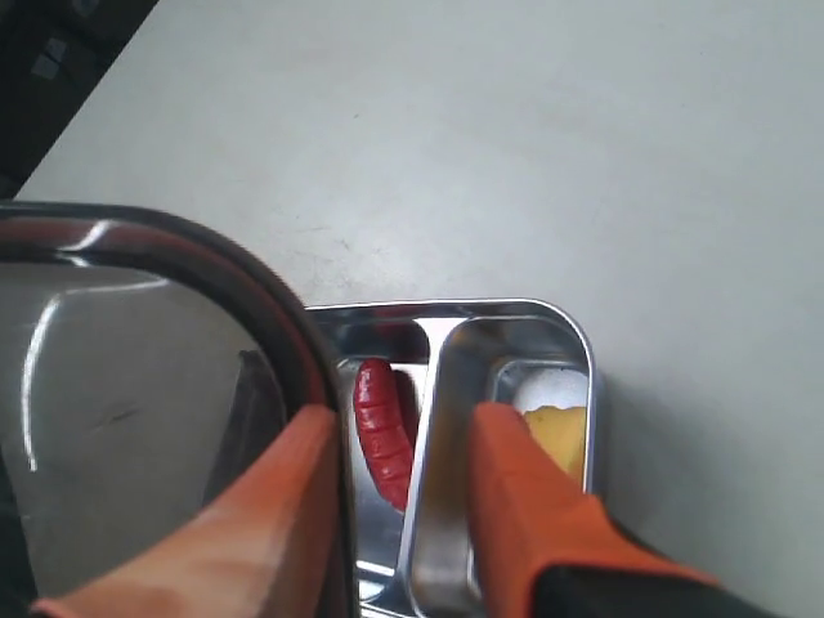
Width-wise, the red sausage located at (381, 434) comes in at 2.7 cm.
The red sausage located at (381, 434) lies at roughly 36.3 cm from the camera.
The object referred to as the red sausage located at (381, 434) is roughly 9.0 cm long.
